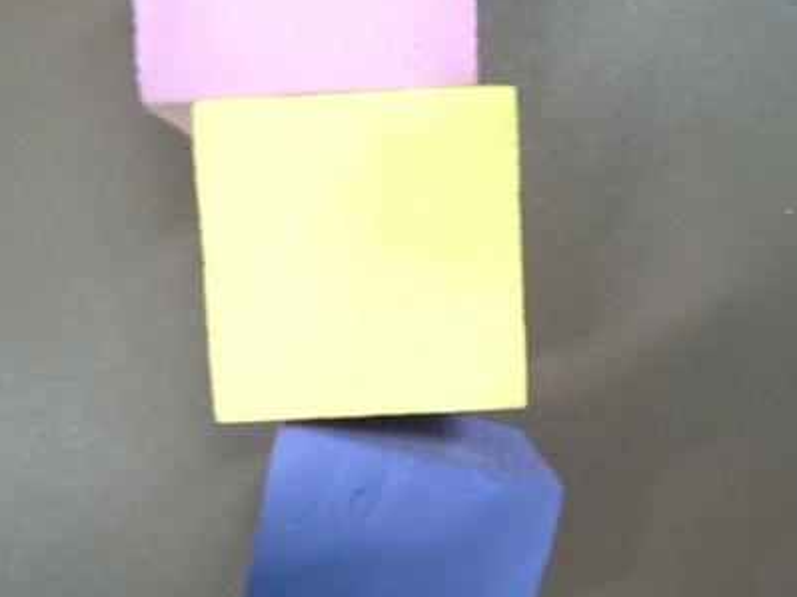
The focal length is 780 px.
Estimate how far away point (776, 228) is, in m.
0.206
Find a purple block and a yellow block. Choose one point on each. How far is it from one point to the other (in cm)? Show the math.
Purple block: at (406, 532), depth ≈ 15.3 cm
Yellow block: at (362, 212), depth ≈ 14.1 cm
Offset in the image plane ≈ 6.1 cm
Depth offset = 15.3 - 14.1 = 1.2 cm
Total distance = sqrt(offset in the image plane^2 + depth offset^2) = sqrt(6.1^2 + 1.2^2) = 6.2 cm
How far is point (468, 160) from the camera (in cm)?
14.1
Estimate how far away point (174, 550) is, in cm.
21.5
